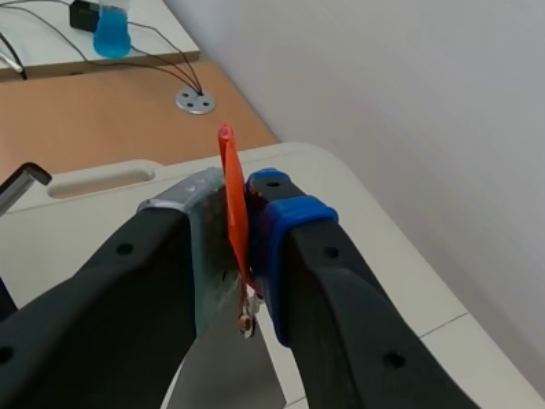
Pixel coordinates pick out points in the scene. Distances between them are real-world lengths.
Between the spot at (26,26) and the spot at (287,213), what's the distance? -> 105.3 centimetres
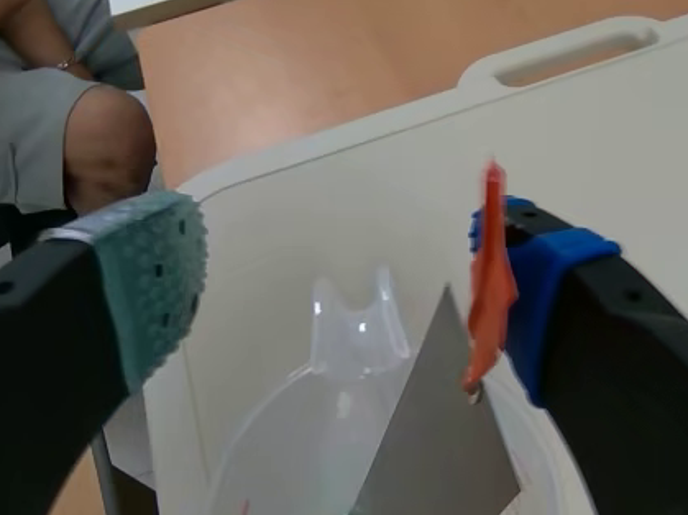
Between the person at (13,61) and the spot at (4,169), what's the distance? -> 18.7 centimetres
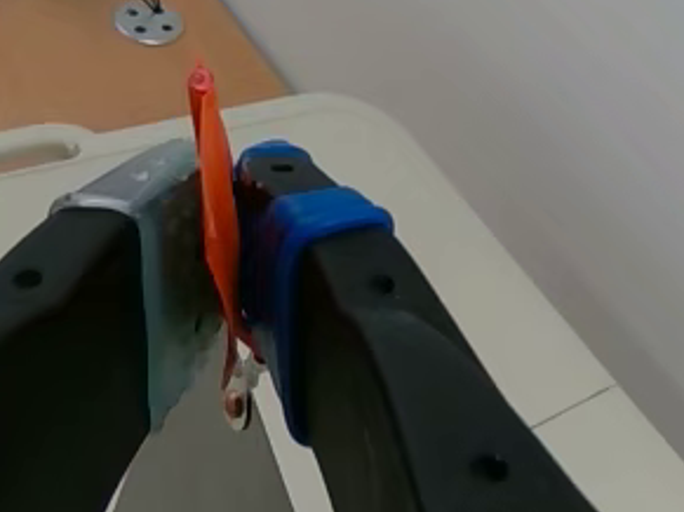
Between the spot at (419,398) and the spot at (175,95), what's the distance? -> 86.4 centimetres
